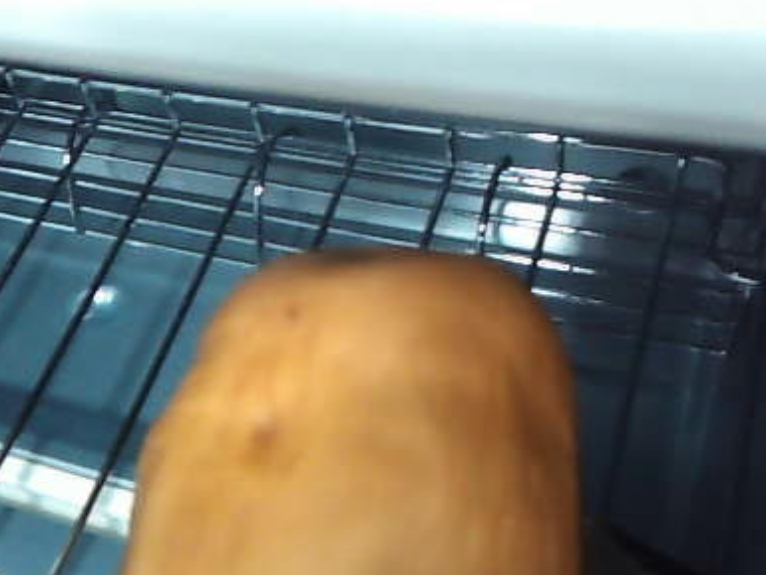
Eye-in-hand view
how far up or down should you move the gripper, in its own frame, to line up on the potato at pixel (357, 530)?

Up 1.0 inches

